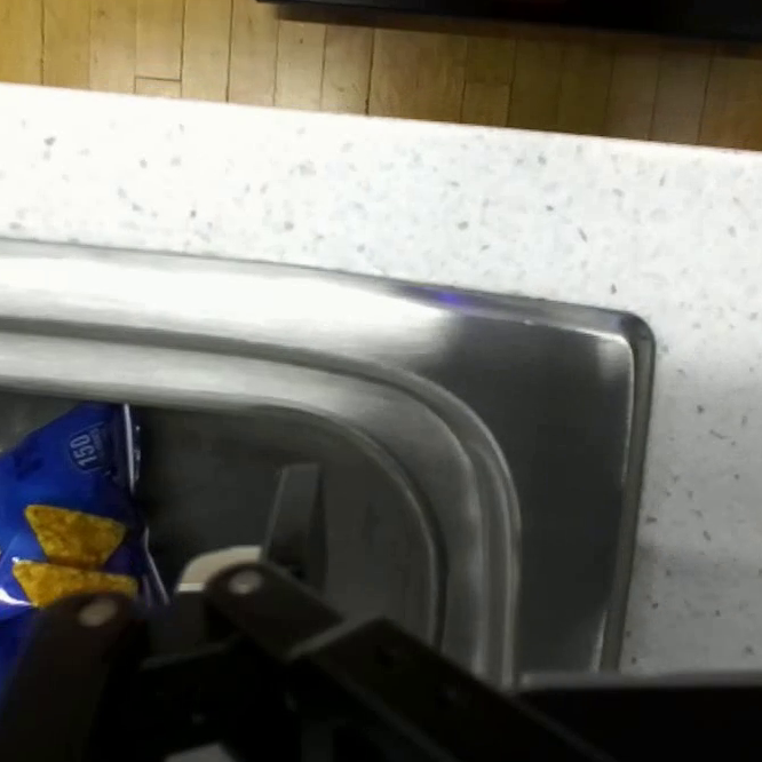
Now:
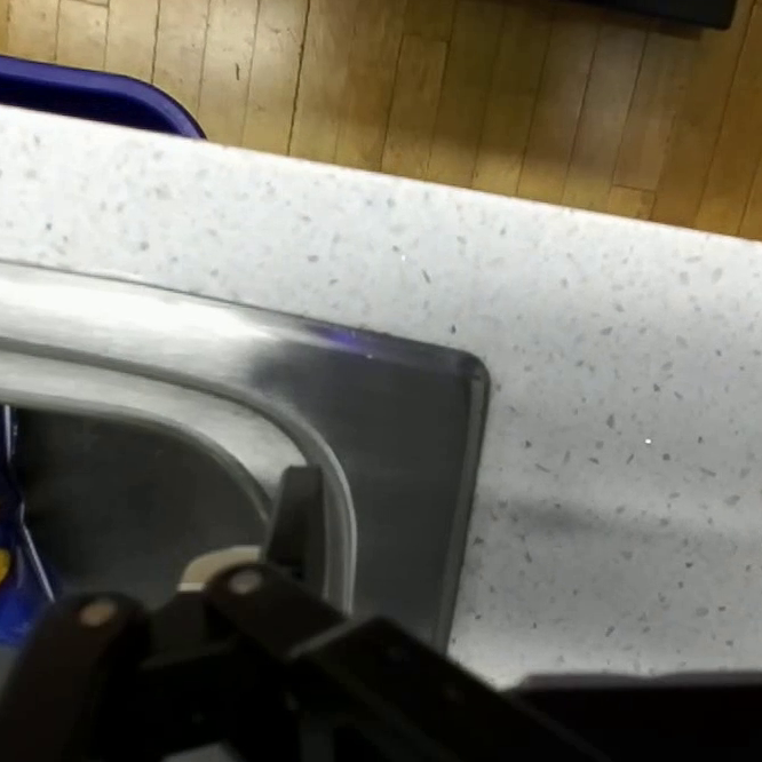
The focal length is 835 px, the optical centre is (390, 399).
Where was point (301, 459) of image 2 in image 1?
[456, 441]
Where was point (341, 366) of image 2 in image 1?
[497, 335]
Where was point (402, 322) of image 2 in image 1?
[558, 285]
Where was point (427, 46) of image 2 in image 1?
[489, 90]
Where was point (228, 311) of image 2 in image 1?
[376, 286]
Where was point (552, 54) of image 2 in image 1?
[615, 86]
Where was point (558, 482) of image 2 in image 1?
[737, 449]
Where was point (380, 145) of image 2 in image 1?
hidden
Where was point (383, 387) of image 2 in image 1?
[543, 355]
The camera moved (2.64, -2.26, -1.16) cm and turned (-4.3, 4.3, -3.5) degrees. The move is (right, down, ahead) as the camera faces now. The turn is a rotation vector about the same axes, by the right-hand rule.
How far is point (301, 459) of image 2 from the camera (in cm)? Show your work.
In image 1: (456, 441)
Lens distortion: small
Without the rotation = (456, 441) rotated by (4.3, -4.3, 3.5) degrees = (392, 380)
Disparity in x = 392 - 301 = 91 px
Pixels from centre = 392 - 390 = 2 px
Depth = (focal length * move right - pixels from centre * move ahead) / disparity = (835 * 2.64 - 2 * (-1.16)) / 91 = (2204.4 - (-2.32)) / 91 = 2206.72 / 91 = 24.2 cm
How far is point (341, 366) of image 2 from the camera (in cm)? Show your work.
In image 1: (497, 335)
Lens distortion: small
Without the rotation = (497, 335) rotated by (4.3, -4.3, 3.5) degrees = (440, 277)
Disparity in x = 440 - 341 = 99 px
Pixels from centre = 440 - 390 = 50 px
Depth = (focal length * move right - pixels from centre * move ahead) / disparity = (835 * 2.64 - 50 * (-1.16)) / 99 = (2204.4 - (-58)) / 99 = 2262.4 / 99 = 22.9 cm
